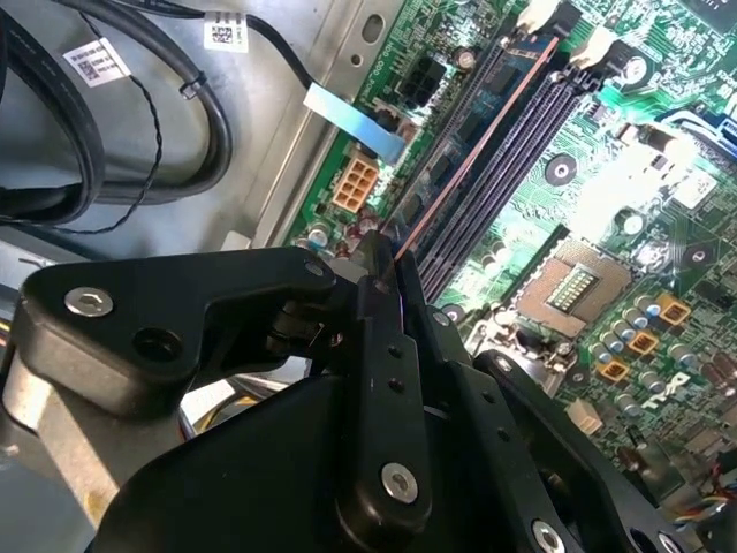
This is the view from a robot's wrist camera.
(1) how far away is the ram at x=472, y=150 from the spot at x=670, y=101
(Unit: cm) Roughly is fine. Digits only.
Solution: 7
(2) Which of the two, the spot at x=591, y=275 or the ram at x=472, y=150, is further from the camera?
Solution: spot at x=591, y=275
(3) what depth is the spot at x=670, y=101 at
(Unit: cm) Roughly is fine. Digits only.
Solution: 16
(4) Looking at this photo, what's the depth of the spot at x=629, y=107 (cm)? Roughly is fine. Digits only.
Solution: 16
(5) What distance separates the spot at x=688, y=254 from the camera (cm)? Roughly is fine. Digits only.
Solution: 19
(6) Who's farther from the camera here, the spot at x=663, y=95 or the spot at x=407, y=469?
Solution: spot at x=663, y=95
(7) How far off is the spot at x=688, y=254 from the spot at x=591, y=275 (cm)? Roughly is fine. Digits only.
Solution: 4
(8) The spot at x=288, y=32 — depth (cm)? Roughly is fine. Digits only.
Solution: 16
